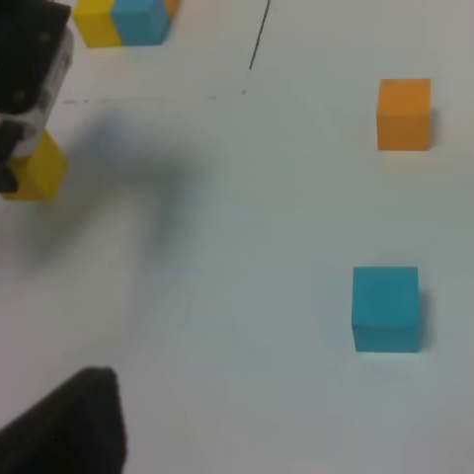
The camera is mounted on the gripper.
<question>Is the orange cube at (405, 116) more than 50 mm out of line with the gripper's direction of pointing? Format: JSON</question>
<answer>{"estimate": true}</answer>
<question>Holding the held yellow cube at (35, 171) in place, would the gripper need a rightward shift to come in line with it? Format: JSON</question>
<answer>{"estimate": false}</answer>
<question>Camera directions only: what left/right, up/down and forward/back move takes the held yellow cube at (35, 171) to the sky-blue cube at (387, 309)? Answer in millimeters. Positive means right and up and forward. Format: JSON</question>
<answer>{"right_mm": 228, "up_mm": -87, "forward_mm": -44}</answer>
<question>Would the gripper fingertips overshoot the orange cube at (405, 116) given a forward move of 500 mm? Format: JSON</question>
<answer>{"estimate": true}</answer>
